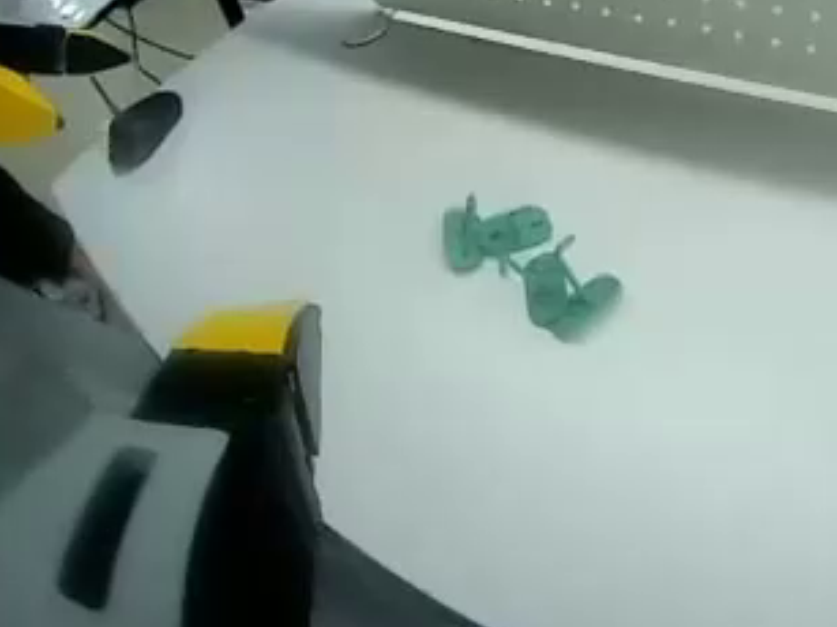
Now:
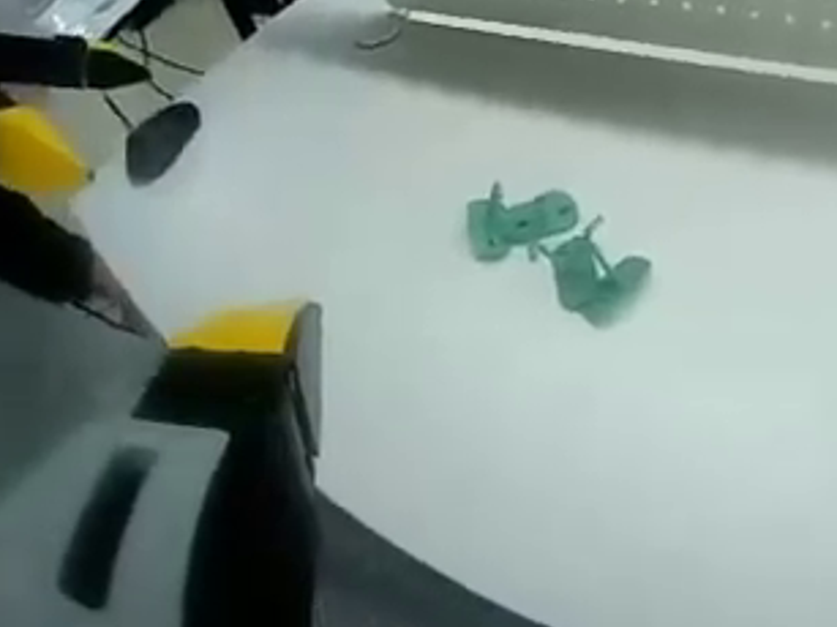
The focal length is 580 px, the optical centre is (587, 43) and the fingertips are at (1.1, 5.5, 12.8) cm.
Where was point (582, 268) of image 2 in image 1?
[552, 285]
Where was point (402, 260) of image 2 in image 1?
[378, 266]
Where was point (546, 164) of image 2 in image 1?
[520, 177]
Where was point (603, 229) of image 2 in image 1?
[573, 247]
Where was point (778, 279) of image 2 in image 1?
[748, 305]
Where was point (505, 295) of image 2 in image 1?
[479, 308]
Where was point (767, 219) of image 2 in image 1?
[740, 244]
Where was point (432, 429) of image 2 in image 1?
[405, 438]
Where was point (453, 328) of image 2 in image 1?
[431, 338]
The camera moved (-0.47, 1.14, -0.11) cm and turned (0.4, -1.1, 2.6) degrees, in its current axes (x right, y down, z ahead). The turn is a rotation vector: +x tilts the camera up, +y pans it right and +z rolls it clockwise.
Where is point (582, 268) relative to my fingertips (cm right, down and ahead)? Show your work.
Same point in image 1: (552, 285)
Lens distortion: too large to triangulate
Estimated depth ≈ 29.1 cm
Right of the camera ≈ -0.3 cm
Down from the camera ≈ 12.0 cm
From the fingertips = (right, down, depth) − fingertips = (-0.3, 12.0, 29.1) − (1.1, 5.5, 12.8) = (-1.4, 6.5, 16.3) cm
Would closing now pinch that exact spot? no
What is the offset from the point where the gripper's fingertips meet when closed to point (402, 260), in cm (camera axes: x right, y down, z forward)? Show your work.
Same point in image 1: (378, 266)
Lens distortion: too large to triangulate
Estimated depth ≈ 32.0 cm
Right of the camera ≈ -11.2 cm
Down from the camera ≈ 13.1 cm
From the fingertips = (right, down, depth) − fingertips = (-11.2, 13.1, 32.0) − (1.1, 5.5, 12.8) = (-12.3, 7.6, 19.2) cm
Would closing now pinch that exact spot? no
